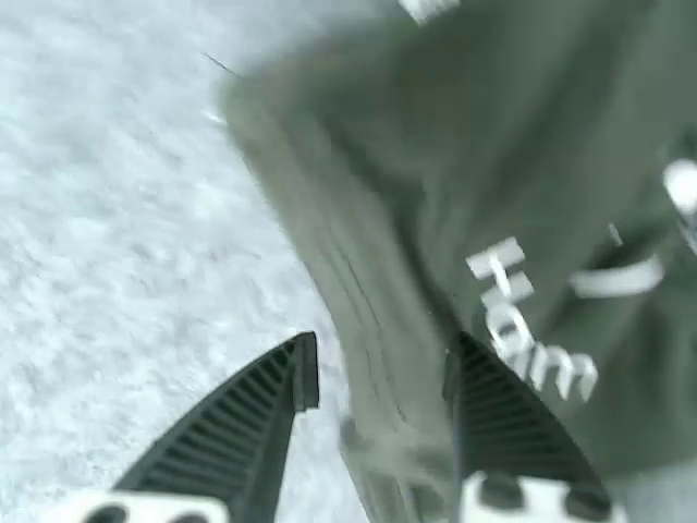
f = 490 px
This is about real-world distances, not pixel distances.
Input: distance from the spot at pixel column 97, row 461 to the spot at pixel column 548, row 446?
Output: 204 mm
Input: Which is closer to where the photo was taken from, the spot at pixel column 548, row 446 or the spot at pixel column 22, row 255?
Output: the spot at pixel column 548, row 446
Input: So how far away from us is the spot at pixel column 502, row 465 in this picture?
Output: 83 mm
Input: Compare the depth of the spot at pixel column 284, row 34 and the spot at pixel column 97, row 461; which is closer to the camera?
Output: the spot at pixel column 284, row 34
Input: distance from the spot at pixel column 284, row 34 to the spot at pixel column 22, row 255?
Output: 134 mm
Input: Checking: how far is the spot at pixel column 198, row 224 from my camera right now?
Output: 189 mm
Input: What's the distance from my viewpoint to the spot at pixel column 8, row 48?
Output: 176 mm
